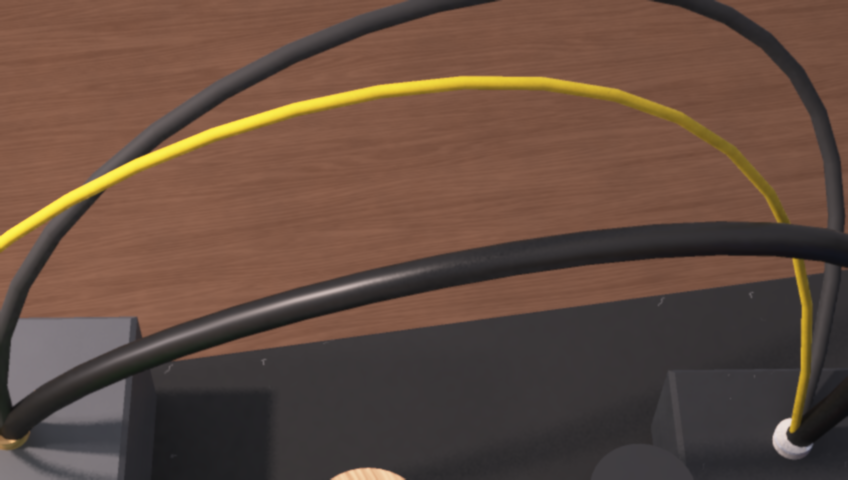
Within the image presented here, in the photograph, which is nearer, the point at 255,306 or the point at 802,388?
the point at 255,306

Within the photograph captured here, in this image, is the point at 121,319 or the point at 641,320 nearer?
the point at 121,319

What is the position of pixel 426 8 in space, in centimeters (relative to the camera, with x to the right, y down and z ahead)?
(0.1, -7.1, 49.6)

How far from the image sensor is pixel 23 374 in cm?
59.1

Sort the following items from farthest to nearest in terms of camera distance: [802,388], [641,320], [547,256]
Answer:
1. [641,320]
2. [802,388]
3. [547,256]

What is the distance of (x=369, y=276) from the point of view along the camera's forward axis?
48.4cm

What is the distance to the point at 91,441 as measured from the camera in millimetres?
577

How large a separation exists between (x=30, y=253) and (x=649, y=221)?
3.643ft

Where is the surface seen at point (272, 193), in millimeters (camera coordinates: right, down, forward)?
(-146, -45, 1566)

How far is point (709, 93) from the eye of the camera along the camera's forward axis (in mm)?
1646

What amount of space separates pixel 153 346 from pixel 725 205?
1.127 meters

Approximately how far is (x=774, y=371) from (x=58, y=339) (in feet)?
0.881

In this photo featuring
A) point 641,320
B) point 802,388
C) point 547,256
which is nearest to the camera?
point 547,256

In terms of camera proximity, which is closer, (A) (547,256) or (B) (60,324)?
(A) (547,256)

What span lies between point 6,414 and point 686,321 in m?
0.286

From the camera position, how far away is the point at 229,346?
4.831ft

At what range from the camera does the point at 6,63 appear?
1.647 meters

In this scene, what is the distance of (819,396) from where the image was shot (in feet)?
2.009

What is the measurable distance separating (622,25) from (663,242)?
124.7 cm

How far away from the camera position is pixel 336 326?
4.876ft

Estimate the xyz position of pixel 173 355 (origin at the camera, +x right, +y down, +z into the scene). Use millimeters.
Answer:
(-78, 36, 508)

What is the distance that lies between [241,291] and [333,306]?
40.47 inches

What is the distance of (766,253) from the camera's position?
481 mm
